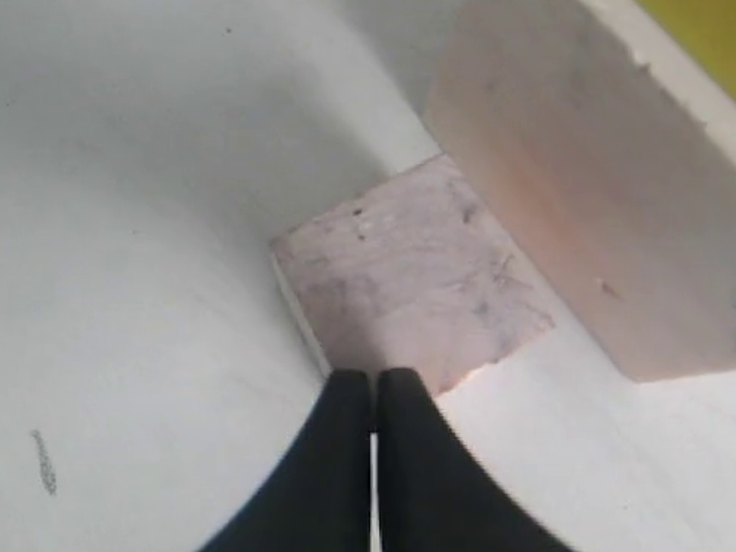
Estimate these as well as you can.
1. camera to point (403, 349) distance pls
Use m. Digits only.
0.130
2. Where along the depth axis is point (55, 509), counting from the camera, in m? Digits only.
0.160
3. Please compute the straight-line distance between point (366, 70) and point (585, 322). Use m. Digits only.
0.082
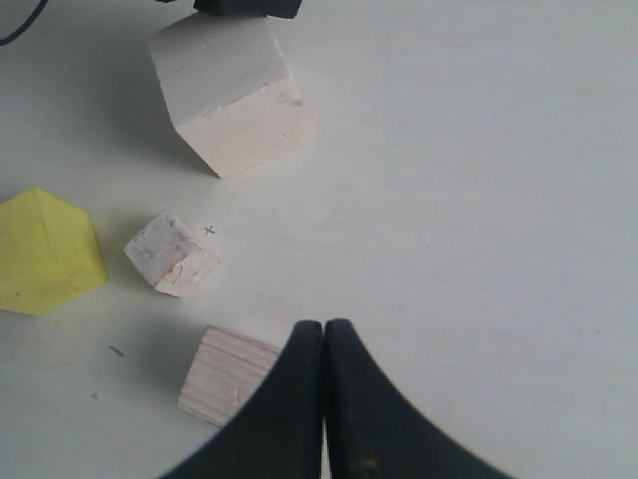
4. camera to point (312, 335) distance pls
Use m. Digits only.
0.106
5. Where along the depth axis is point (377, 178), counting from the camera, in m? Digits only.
0.352
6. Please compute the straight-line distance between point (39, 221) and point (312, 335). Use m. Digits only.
0.290
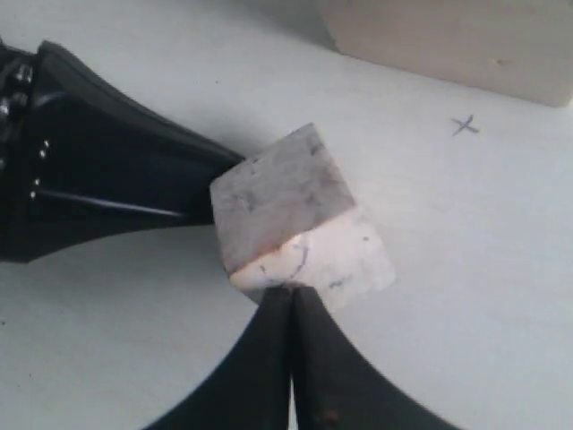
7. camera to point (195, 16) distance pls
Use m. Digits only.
0.201
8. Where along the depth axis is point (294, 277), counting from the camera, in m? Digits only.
0.114
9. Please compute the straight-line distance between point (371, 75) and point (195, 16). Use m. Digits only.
0.088
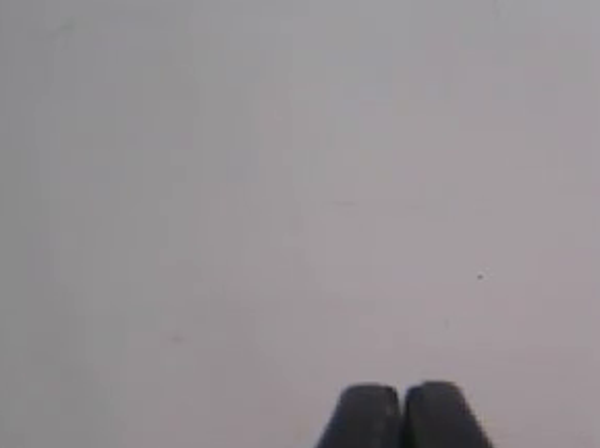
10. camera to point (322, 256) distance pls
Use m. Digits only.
0.679
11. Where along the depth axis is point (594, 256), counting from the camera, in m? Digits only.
0.608
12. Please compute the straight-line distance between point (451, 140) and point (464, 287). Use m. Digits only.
0.100
